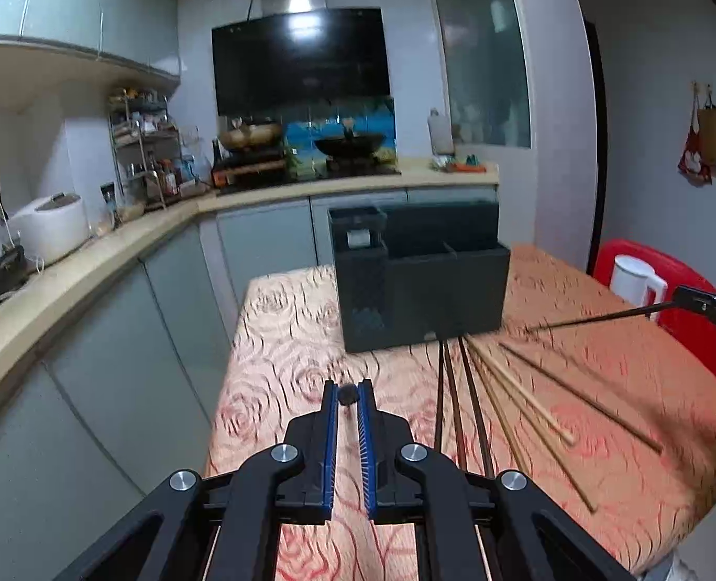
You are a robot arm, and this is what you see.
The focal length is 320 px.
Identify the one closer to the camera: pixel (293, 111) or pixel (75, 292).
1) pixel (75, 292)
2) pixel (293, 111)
1

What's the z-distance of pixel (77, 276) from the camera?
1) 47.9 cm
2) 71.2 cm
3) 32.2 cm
1

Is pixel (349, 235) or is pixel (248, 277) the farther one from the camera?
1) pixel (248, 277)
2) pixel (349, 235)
1

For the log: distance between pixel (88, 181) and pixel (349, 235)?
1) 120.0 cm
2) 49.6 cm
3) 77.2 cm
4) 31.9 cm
1

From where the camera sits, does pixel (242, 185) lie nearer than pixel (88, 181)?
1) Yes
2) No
2

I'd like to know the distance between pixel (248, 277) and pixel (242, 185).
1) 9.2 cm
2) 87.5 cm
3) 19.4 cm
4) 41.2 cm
4

